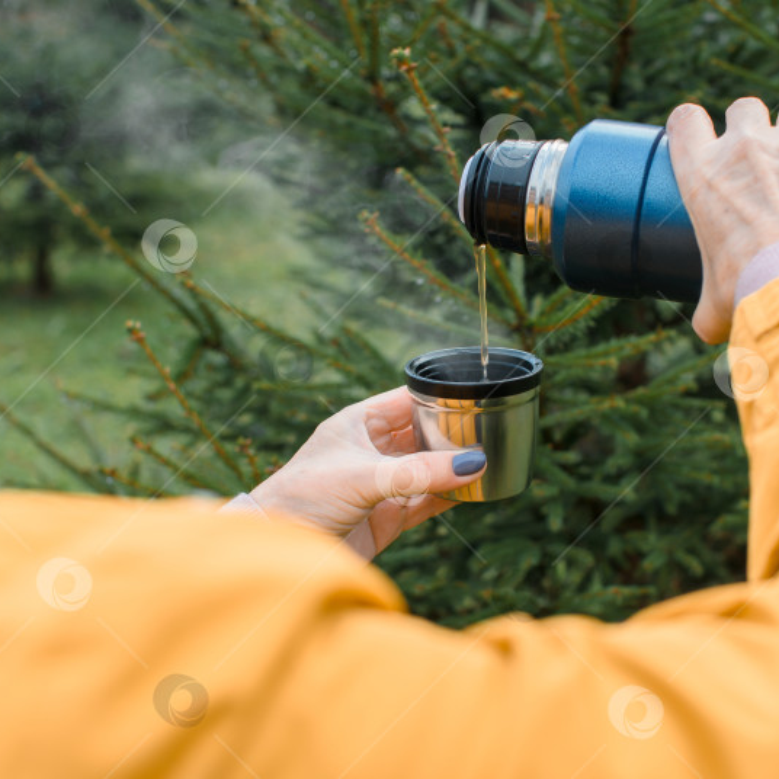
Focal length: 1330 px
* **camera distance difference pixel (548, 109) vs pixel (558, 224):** 0.362 metres
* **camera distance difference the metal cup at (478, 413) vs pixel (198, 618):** 0.288 metres
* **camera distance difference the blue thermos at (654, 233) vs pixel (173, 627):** 0.268 metres
